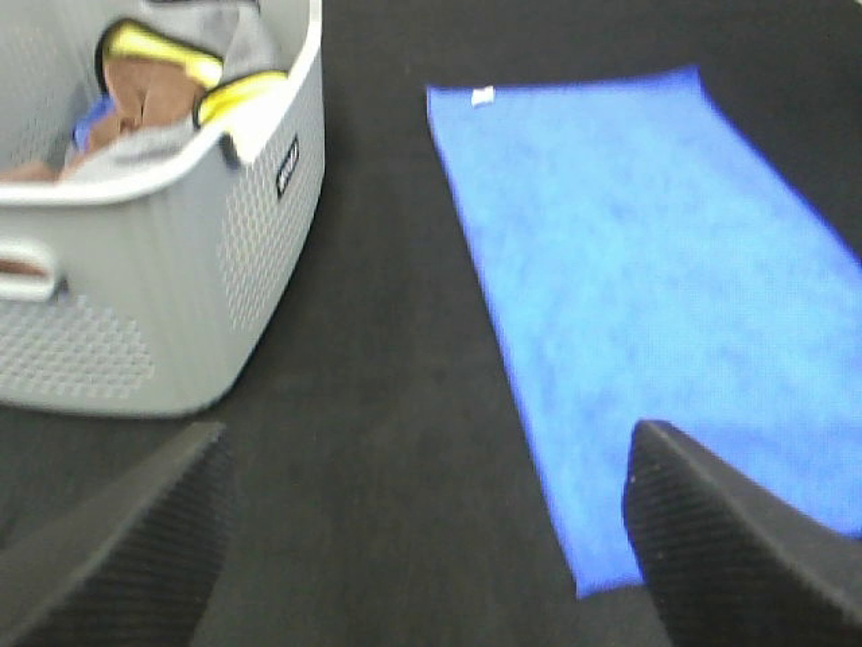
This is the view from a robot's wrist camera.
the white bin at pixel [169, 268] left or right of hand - left
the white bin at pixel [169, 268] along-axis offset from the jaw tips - 23.9 cm
